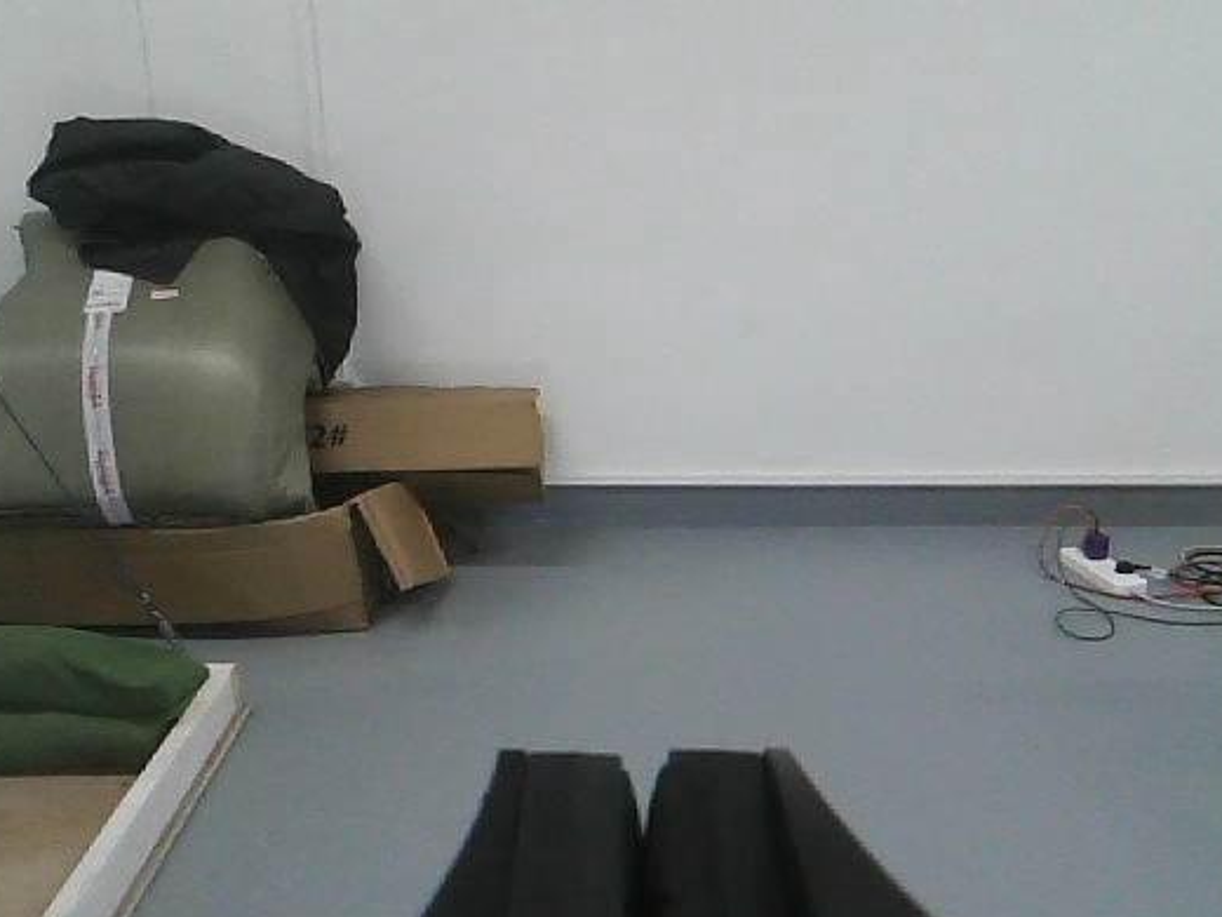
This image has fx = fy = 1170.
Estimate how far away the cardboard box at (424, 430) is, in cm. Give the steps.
Physical size ~ 23.2 cm
Edges: (424, 389), (424, 499)
Size in pixels = 499 - 389 = 110 px
Depth = focal length * physical size / size in pixels = 1170 * 23.2 / 110 = 246.8 cm
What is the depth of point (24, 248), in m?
2.310
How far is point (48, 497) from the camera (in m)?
2.041
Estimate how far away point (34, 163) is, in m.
2.452
